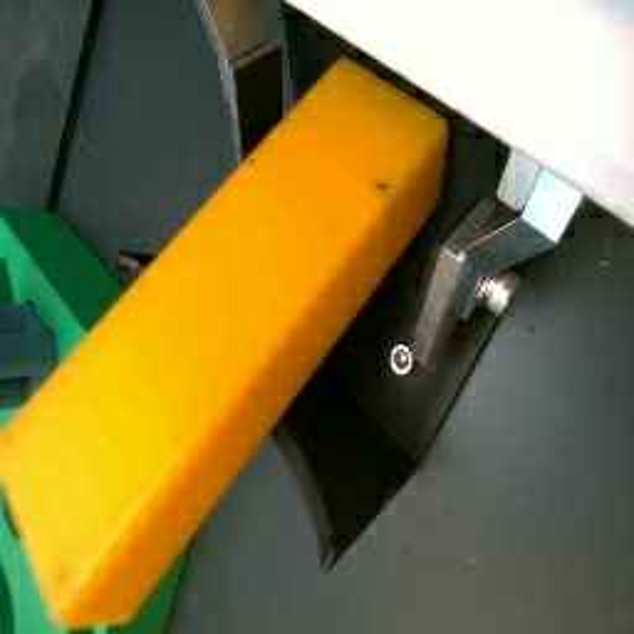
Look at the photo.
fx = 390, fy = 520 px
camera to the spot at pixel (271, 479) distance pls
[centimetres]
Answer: 20.8 cm
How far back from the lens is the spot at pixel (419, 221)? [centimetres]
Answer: 14.0 cm
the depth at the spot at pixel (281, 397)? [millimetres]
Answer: 119 mm
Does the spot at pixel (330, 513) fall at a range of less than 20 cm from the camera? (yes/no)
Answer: yes
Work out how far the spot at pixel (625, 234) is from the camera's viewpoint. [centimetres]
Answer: 12.7 cm
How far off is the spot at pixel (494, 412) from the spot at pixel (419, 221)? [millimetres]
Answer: 62 mm
